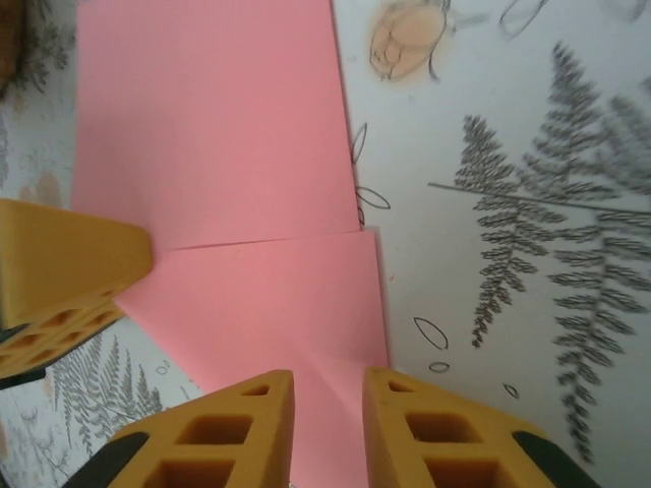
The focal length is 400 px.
(1) Distance the end effector must still advance to come level with the pink paper @ (214, 139)?
a. 4.2 cm b. 6.5 cm
Solution: b. 6.5 cm
(2) in my own camera frame should I move up or down so I'm pointing straight at the pink paper @ (214, 139)
a. down b. up
Solution: b. up
(3) You're trying to reach the pink paper @ (214, 139). Move left or right?
a. right b. left
Solution: b. left
